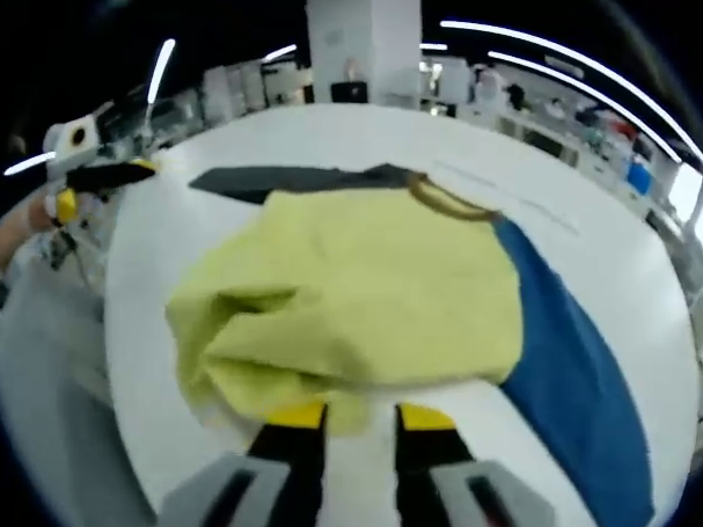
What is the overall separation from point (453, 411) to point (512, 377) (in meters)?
0.050

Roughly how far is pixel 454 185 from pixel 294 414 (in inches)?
14.28

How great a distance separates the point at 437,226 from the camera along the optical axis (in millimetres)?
249

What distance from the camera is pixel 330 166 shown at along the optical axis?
40.2cm

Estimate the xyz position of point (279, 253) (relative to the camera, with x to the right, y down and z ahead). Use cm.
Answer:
(-6.9, -1.1, 22.7)

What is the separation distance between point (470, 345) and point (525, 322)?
0.213 feet

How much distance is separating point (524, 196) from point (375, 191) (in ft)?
0.861

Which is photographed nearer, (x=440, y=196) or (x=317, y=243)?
(x=317, y=243)

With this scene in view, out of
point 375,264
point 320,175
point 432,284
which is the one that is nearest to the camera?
point 432,284

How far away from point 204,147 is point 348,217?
885 millimetres

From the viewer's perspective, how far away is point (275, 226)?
0.259m

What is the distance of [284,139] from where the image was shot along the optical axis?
604 millimetres

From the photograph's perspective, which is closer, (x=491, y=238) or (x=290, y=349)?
(x=290, y=349)

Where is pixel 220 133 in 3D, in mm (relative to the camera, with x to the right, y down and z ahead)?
(-659, -680, 976)

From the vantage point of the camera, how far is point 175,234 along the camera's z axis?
29.4 cm

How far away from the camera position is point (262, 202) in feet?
1.062

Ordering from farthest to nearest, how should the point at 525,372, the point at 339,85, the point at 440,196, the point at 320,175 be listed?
the point at 339,85 → the point at 320,175 → the point at 440,196 → the point at 525,372

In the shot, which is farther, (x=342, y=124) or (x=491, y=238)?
(x=342, y=124)

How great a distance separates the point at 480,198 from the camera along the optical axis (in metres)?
0.311

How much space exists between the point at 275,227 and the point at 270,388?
184 mm

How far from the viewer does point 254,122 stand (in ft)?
3.428

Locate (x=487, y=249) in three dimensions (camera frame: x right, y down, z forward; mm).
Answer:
(137, -17, 220)

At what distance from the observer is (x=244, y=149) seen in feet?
1.902
